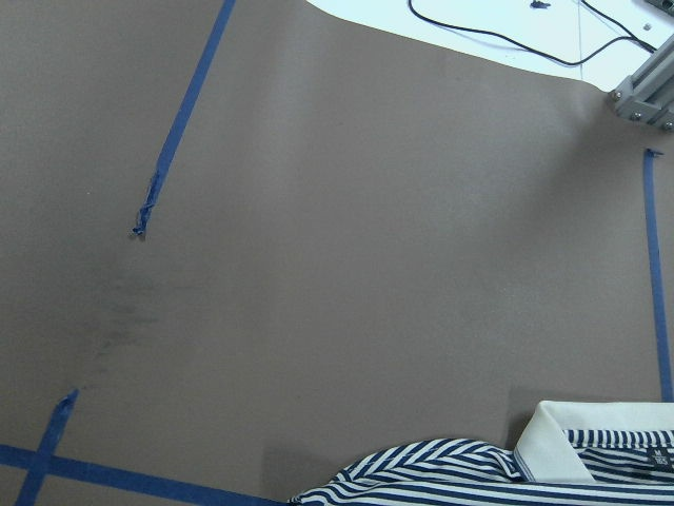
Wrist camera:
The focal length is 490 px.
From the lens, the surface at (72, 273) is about 12.6 in away.
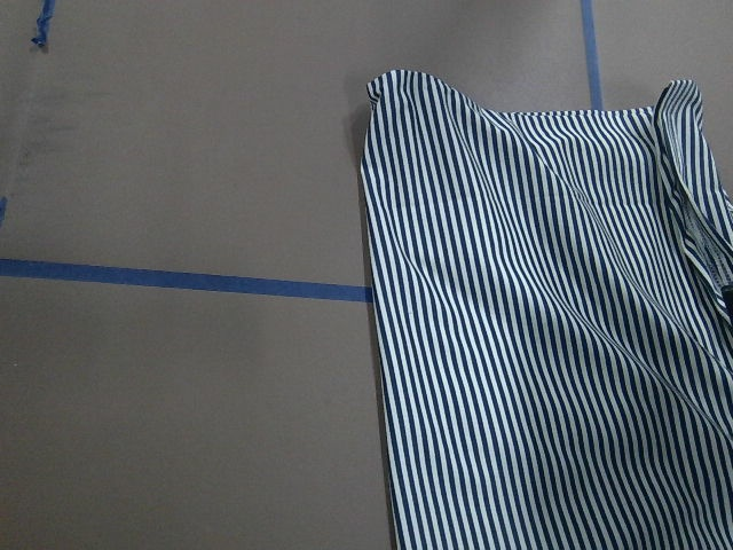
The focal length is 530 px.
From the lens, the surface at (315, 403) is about 12.3 in away.
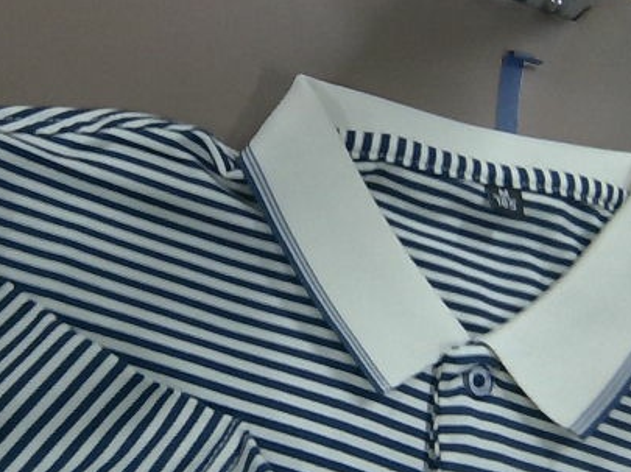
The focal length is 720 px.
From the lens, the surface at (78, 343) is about 8.9 in away.
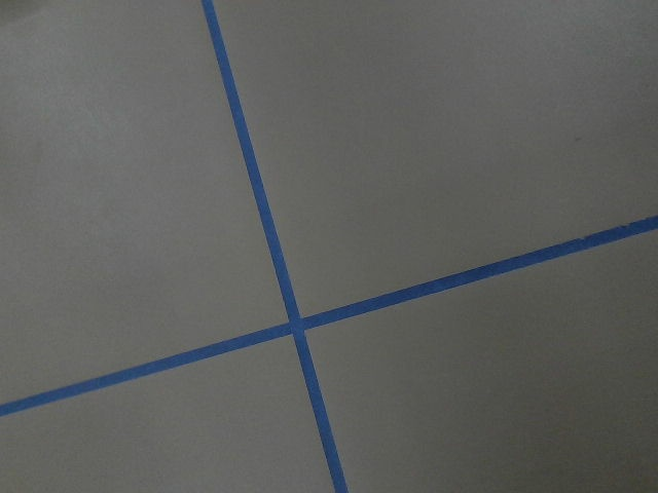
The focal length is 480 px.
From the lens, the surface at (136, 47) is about 17.6 in away.
